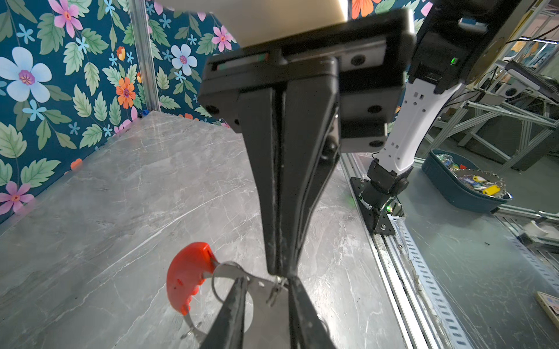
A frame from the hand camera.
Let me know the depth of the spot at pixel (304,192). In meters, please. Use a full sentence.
The spot at pixel (304,192) appears at a camera distance of 0.09 meters.
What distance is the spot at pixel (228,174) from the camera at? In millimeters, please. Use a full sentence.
Looking through the camera, the spot at pixel (228,174) is about 548 millimeters away.
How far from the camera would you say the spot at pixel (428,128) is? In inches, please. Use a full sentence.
From the viewpoint of this photo, the spot at pixel (428,128) is 15 inches away.
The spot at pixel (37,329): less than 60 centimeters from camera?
yes
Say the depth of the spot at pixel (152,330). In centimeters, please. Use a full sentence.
The spot at pixel (152,330) appears at a camera distance of 28 centimeters.
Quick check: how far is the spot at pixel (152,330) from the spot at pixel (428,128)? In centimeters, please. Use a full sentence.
The direct distance between the spot at pixel (152,330) and the spot at pixel (428,128) works out to 57 centimeters.
